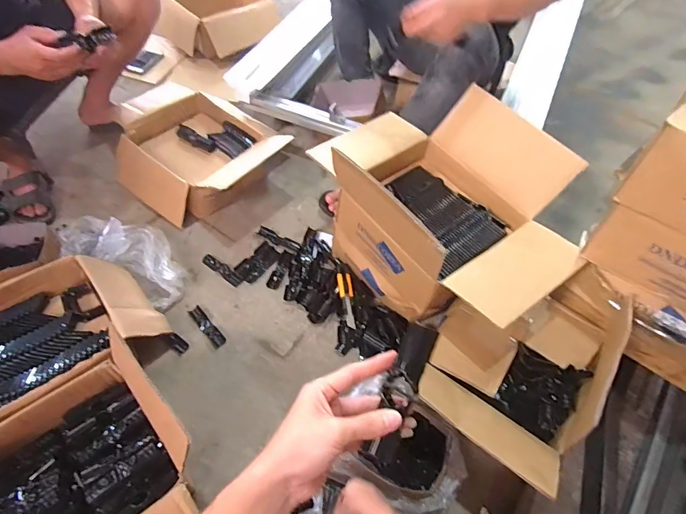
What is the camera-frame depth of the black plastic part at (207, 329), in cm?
101.9
